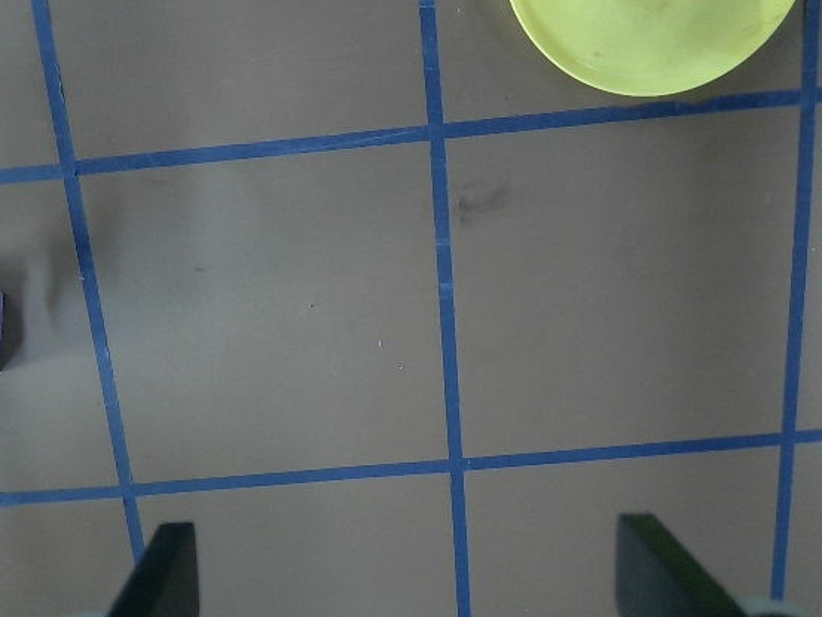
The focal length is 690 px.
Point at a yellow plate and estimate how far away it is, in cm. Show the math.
Pixel: (584, 26)
Opposite edges: (513, 8), (790, 8)
Span in pixels = 790 - 513 = 277 px
Real span ≈ 16.5 cm
Distance from the camera = focal length * real span / span in pixels = 690 * 16.5 / 277 = 41.1 cm
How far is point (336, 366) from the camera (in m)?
0.489
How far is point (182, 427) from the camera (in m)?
0.503
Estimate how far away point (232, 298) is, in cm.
47.9
